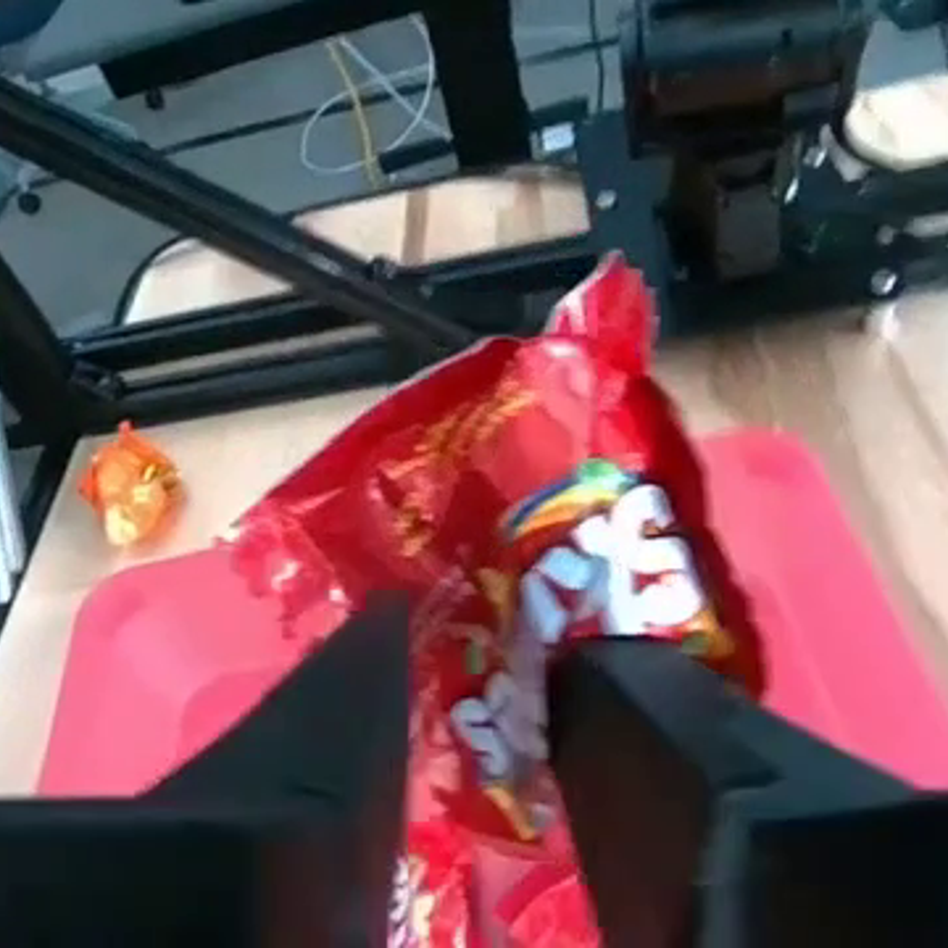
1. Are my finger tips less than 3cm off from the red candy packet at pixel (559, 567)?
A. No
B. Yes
B
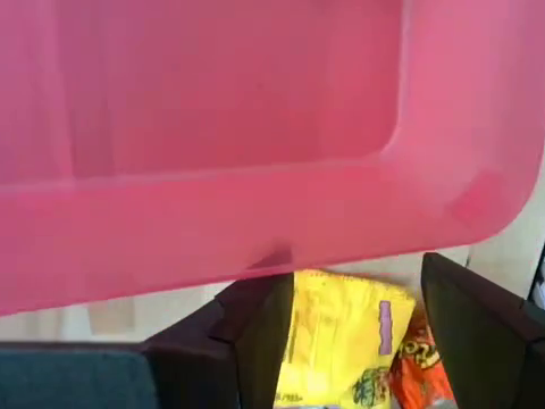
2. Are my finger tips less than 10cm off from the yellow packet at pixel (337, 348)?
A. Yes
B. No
A
